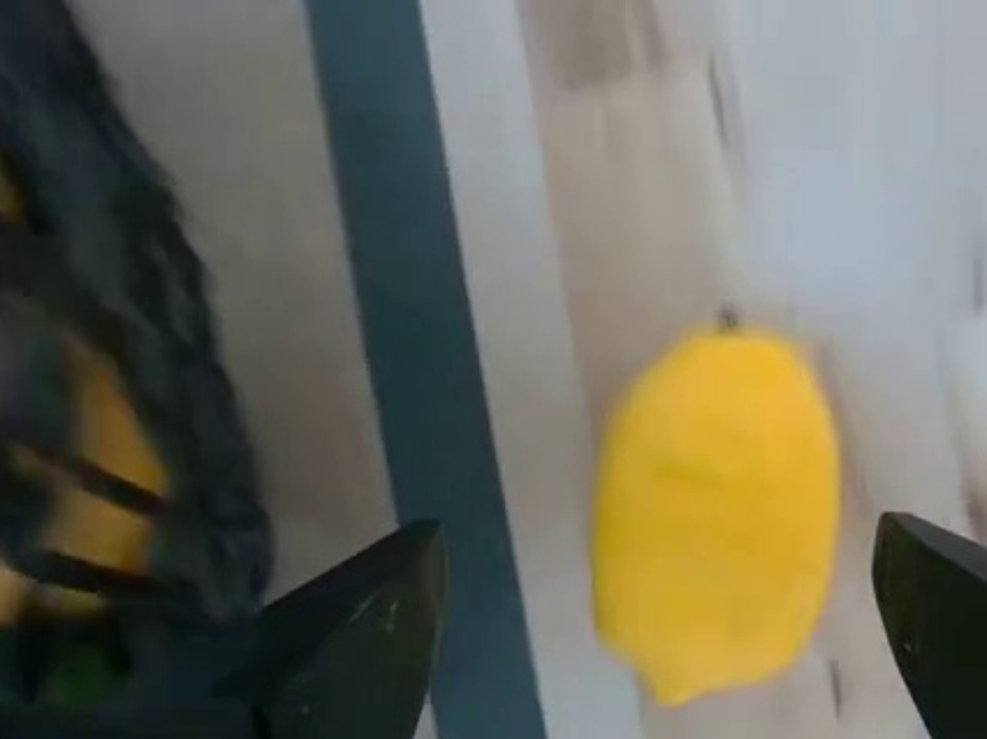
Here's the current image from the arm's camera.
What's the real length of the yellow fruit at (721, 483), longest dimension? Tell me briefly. The longest side of the yellow fruit at (721, 483) is approximately 6.2 cm.
